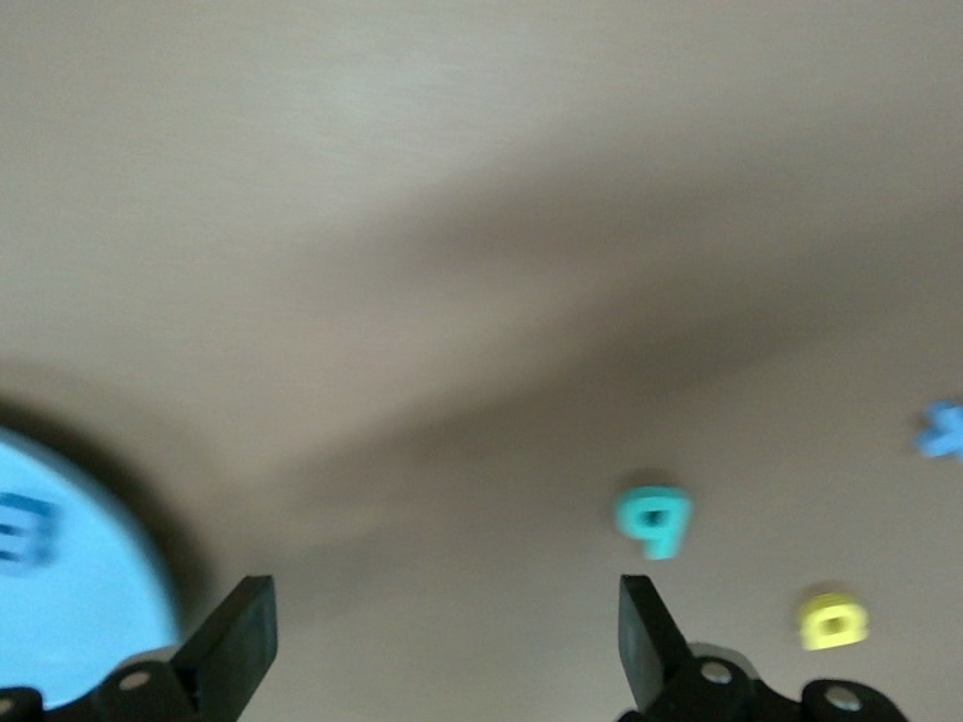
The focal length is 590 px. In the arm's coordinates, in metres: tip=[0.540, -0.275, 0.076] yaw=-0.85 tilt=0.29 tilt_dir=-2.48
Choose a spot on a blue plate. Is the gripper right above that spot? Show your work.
Blue plate: at (75, 588)
Spot straight below the gripper: (463, 443)
Gap right in the picture: about -0.174 m
Gap up in the picture: about -0.064 m
Picture right, in the arm's axes = (cos(yaw), sin(yaw)) = (cos(-0.85), sin(-0.85)) = (0.660, -0.751)
Picture up, in the arm's axes = (-sin(yaw), cos(yaw)) = (0.751, 0.660)
Move = gap right * picture right + gap up * picture up = -0.174 * (0.660, -0.751) + (-0.064) * (0.751, 0.660) = (-0.163, 0.088) m
Target = tip + move = (0.540, -0.275) + (-0.163, 0.088) = (0.377, -0.187) m
Distance to move = sqrt((-0.163)^2 + 0.088^2) = 0.185 m
Lined up (within 0.02 m)? 0.185 >= 0.02, so no
